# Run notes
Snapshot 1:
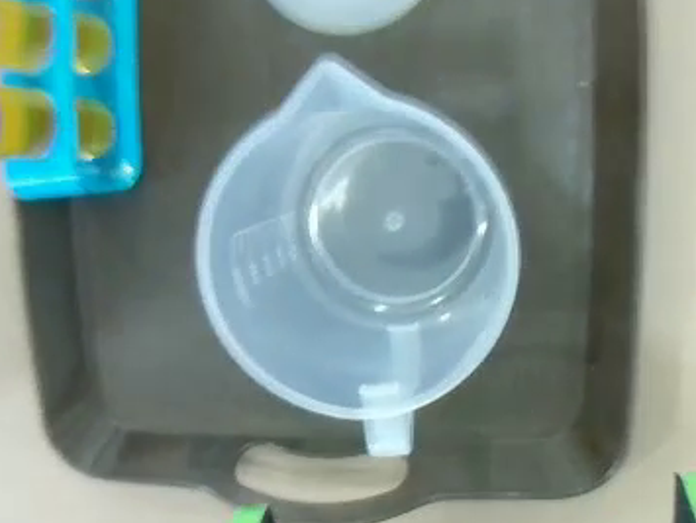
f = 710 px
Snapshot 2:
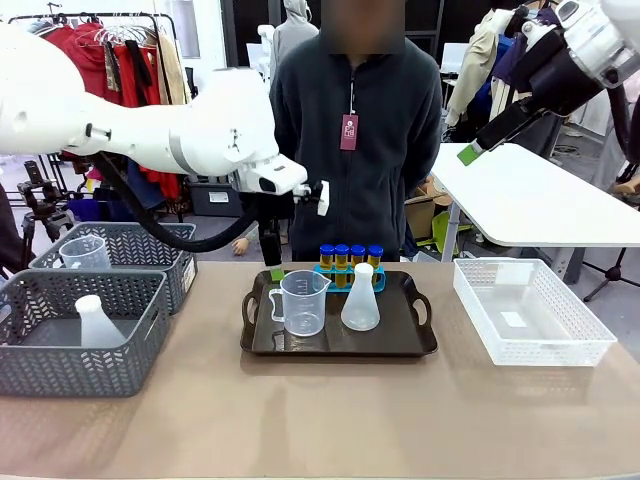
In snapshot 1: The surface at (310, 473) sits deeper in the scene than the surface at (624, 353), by 59 mm.
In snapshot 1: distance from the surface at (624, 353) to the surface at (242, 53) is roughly 216 mm
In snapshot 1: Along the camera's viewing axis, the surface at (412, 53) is 302 mm out.
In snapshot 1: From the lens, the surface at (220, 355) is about 344 mm away.
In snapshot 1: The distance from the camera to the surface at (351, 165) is 315 mm.
